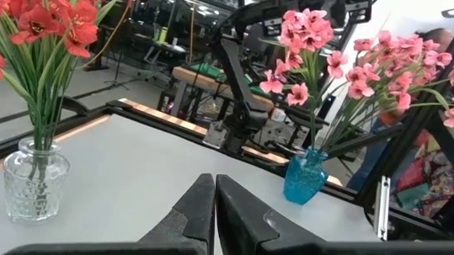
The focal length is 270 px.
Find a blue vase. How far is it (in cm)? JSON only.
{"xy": [307, 176], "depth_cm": 59.1}
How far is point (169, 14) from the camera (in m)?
4.367
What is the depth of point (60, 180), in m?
0.342
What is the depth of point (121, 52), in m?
4.653
